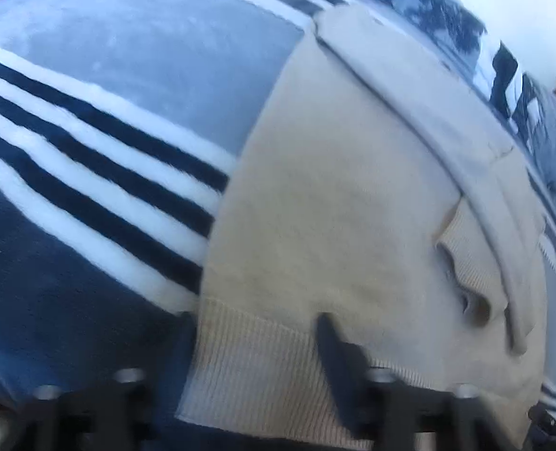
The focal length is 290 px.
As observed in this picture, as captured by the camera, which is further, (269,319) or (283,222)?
(283,222)

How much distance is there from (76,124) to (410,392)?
17.3cm

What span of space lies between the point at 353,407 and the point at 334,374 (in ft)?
0.063

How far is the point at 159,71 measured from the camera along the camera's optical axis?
0.471ft

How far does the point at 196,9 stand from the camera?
0.651 feet

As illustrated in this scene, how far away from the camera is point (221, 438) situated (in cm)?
8.5

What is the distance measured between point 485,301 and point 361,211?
12.8cm

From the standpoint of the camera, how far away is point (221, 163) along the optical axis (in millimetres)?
134

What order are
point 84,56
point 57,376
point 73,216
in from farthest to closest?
point 84,56
point 73,216
point 57,376

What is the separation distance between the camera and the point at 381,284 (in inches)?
5.43

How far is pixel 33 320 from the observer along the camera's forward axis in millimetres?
79

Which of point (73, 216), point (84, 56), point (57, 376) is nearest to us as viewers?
point (57, 376)

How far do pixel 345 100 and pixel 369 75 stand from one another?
0.060m

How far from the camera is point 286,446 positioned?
91mm

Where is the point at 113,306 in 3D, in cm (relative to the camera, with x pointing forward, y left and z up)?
(9.7, 6.4, -3.1)

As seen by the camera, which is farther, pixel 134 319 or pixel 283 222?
pixel 283 222

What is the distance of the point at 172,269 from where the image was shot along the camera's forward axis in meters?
0.111

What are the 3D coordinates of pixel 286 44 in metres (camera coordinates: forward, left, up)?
(0.216, -0.010, 0.157)

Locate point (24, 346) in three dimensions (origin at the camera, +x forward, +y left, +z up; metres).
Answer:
(0.073, 0.098, -0.046)

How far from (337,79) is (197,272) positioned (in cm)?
18.7

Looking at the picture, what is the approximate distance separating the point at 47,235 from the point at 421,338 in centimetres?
18.8

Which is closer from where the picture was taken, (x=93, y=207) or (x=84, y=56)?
(x=93, y=207)

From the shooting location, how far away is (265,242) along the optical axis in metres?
0.124
